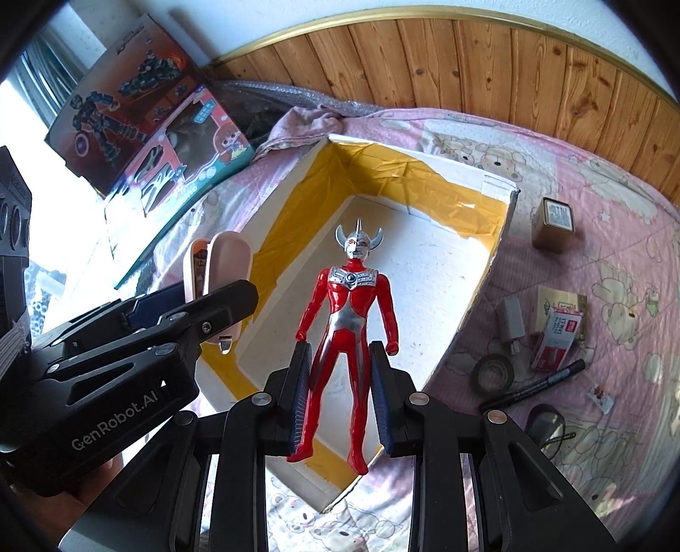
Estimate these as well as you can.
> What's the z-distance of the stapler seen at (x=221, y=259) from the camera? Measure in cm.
12.0
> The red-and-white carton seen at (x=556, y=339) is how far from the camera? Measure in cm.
19.0
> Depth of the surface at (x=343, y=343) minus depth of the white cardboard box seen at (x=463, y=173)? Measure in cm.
-10.7
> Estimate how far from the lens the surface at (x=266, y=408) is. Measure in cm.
7.3
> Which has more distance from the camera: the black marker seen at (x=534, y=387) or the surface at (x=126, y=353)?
black marker seen at (x=534, y=387)
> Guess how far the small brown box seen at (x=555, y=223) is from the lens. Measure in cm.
22.2
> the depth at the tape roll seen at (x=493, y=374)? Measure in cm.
23.1
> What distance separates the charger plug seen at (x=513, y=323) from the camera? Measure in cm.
22.2
